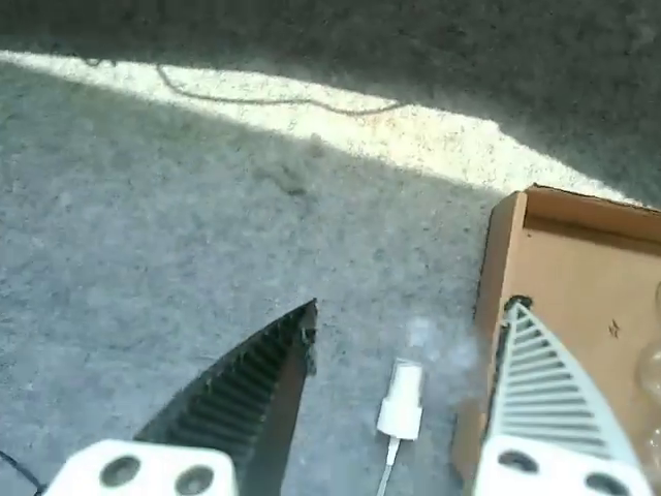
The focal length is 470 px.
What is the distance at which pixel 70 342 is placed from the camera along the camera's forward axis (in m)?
0.267

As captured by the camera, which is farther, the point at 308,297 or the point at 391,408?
the point at 308,297

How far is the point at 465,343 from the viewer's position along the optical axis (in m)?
0.267

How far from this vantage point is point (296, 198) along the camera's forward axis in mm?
275

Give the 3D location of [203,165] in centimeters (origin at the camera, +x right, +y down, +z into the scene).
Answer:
(-7.5, -4.8, 27.7)

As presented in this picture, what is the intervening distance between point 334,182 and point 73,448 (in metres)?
0.211

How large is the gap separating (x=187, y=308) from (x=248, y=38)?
0.166 metres

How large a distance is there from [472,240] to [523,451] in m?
0.210

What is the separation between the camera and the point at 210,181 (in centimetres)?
27.6

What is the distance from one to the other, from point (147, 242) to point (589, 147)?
0.268 m

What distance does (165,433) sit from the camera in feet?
0.277

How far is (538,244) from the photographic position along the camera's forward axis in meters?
0.271

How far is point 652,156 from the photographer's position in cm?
28.0

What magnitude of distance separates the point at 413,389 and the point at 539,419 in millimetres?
171

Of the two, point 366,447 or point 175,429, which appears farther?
point 366,447

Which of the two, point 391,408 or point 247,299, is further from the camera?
point 247,299

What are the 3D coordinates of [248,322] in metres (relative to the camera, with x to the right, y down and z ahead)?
(-0.047, 0.044, 0.268)

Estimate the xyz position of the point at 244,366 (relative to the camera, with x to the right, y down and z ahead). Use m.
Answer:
(-0.019, 0.027, 0.106)

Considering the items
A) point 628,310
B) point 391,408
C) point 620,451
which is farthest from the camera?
point 628,310

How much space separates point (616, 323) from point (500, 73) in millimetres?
162

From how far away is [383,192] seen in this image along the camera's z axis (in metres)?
0.276

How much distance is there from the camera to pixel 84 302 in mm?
269

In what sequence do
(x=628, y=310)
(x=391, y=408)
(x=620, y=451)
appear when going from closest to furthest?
1. (x=620, y=451)
2. (x=391, y=408)
3. (x=628, y=310)
